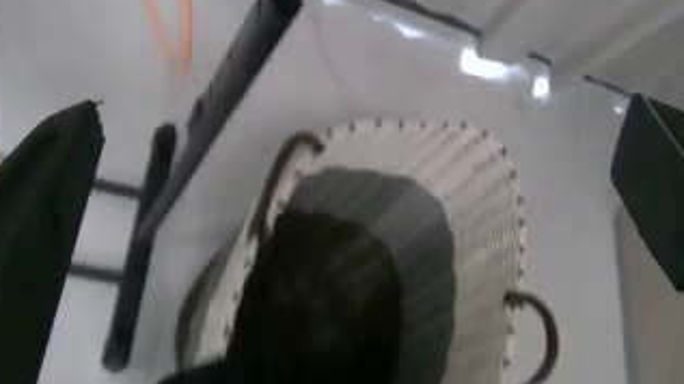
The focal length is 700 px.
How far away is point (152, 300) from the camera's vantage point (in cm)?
108.6

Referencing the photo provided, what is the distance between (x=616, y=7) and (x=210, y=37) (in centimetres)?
77.2

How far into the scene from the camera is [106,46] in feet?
3.816

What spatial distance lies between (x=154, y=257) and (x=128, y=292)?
0.242 ft

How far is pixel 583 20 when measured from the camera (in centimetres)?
138.8

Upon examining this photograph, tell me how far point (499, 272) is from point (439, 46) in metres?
0.709

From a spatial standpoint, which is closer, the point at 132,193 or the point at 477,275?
the point at 477,275

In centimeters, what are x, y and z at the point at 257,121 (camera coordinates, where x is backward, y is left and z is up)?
(-124.3, 15.2, 12.7)

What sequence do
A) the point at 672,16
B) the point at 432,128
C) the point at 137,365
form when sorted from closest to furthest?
the point at 432,128, the point at 137,365, the point at 672,16

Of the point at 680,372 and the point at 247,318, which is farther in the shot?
the point at 680,372

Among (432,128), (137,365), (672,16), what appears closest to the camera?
(432,128)

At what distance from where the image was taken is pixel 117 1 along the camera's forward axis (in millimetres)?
1192

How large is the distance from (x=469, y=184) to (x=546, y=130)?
65.4 cm

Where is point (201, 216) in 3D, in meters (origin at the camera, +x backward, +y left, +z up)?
(-1.155, 0.234, -0.040)

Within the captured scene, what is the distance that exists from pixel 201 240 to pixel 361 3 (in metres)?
0.594

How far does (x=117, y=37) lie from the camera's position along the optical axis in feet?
3.856

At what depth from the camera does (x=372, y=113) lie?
4.430ft

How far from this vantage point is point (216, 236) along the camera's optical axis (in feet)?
3.792

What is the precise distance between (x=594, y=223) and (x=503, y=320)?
77.9cm

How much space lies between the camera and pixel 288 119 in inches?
50.03

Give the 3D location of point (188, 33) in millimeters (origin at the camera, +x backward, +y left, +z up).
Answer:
(-1229, 277, 286)

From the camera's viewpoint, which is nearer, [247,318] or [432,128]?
[432,128]

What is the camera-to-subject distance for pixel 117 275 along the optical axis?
107.0cm
